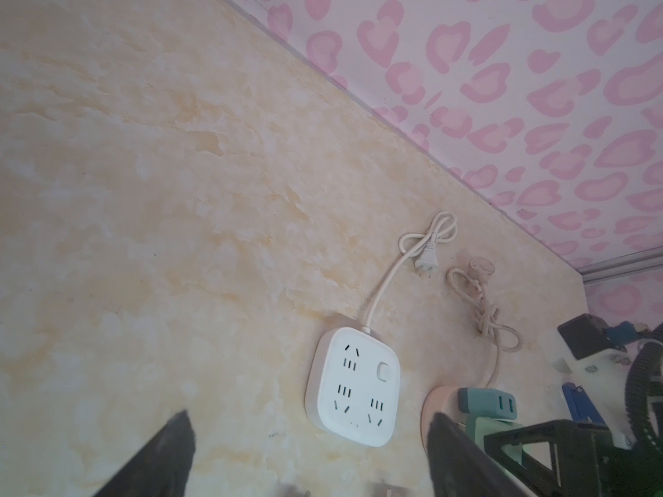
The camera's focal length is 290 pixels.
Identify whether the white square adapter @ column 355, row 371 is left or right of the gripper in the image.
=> right
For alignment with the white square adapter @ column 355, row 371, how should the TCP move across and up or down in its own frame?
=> 52 mm to the right, 143 mm down
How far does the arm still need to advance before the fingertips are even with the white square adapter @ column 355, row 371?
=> 163 mm
